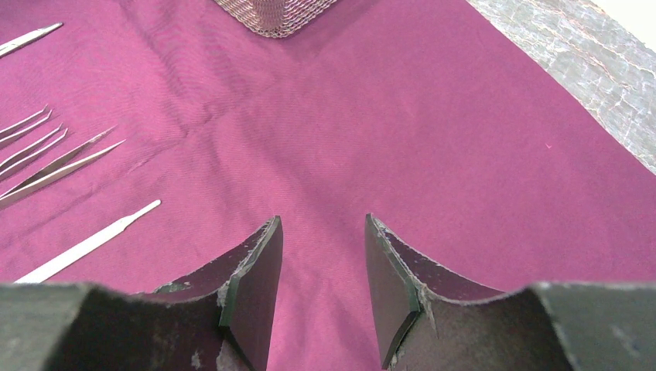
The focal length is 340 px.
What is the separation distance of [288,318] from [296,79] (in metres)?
0.209

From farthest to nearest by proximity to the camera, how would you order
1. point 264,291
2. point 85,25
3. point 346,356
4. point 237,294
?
point 85,25 > point 346,356 > point 264,291 > point 237,294

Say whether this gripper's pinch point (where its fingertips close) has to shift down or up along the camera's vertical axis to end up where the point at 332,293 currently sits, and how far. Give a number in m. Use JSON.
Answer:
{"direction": "down", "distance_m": 0.065}

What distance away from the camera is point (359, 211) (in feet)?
0.912

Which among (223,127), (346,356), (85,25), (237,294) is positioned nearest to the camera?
(237,294)

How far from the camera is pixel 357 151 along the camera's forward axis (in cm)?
29.5

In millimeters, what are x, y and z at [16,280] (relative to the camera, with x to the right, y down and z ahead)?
(-227, 69, 243)

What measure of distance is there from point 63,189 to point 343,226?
22.8cm

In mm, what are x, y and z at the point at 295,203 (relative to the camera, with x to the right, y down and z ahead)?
(-26, 14, 276)

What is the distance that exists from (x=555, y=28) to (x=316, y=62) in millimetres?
264

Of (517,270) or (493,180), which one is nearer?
(517,270)

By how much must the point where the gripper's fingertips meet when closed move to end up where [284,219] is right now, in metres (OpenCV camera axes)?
(-0.032, 0.010, 0.122)

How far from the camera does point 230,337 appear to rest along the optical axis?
66 millimetres

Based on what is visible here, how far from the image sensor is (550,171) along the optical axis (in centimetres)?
30.1

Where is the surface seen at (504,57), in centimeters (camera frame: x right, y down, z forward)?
(18.2, -13.2, 33.8)

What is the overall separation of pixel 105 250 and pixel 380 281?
0.242 m

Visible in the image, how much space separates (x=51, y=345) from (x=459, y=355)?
0.052m

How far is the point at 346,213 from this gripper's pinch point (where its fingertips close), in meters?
0.128

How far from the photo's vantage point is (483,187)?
0.958ft

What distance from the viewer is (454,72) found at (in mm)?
328

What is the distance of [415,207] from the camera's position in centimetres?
28.2

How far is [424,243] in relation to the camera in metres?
0.273

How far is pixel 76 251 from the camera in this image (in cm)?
25.3

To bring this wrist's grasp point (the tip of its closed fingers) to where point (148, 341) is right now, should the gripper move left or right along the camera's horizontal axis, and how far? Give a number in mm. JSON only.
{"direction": "left", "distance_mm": 21}

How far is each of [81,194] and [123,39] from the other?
0.153 meters

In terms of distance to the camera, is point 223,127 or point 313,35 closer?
point 223,127

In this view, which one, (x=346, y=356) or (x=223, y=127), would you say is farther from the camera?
(x=223, y=127)
